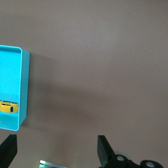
In your own frame, how far and which ways do you need to move to touch the bin at (25, 88)? Roughly is fine. Don't use digits.
one hundred sixty millimetres left / seventeen millimetres up / four hundred two millimetres forward
